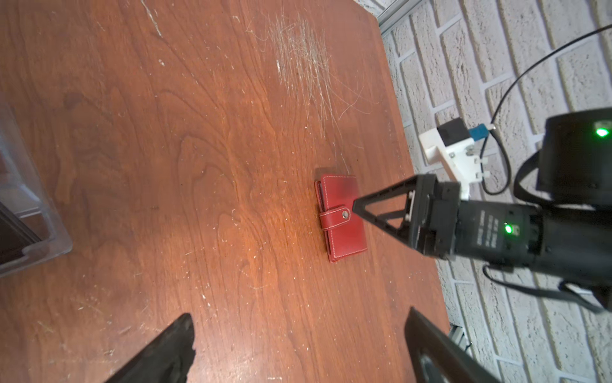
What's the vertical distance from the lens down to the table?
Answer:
20.9 centimetres
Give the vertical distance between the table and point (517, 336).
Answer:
10.1 centimetres
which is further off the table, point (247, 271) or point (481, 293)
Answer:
point (481, 293)
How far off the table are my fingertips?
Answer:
12.8 centimetres
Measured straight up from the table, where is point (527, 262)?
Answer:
18.1 centimetres
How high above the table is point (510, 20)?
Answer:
20.1 centimetres
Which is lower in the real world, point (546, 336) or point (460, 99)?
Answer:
point (460, 99)
